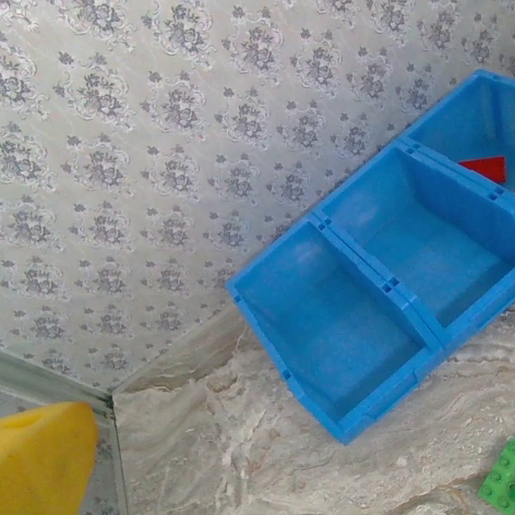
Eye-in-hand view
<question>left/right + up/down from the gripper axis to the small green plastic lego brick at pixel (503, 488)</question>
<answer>It's 186mm right and 289mm down in the gripper's frame.</answer>
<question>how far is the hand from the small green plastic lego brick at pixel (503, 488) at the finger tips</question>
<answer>Looks like 397mm.</answer>
